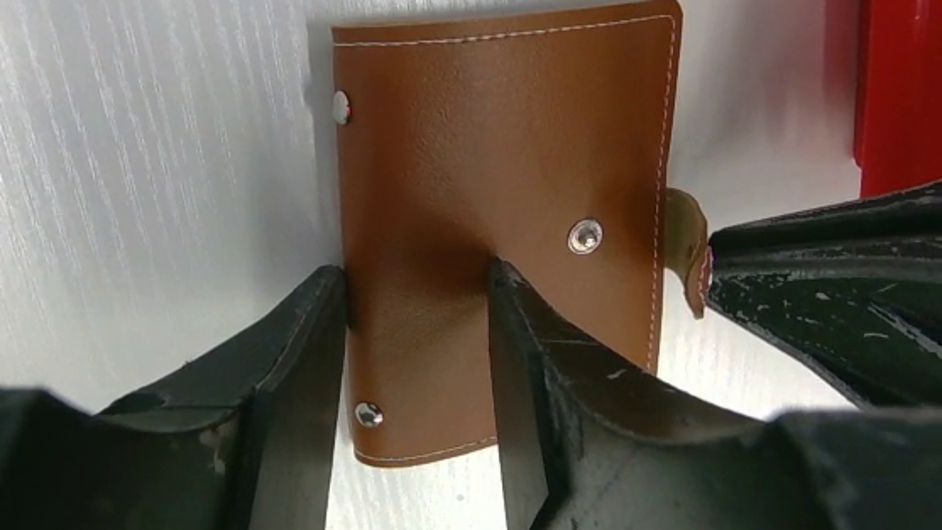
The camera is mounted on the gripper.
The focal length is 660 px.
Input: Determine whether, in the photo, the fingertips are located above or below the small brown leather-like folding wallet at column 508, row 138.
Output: In the photo, the fingertips are below the small brown leather-like folding wallet at column 508, row 138.
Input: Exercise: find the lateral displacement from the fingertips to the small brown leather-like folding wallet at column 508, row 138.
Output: Estimate: 19 mm to the right.
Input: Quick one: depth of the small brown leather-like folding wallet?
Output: 137 mm from the camera.
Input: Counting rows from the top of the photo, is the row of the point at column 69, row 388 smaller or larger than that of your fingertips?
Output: The row number is larger for the point at column 69, row 388.
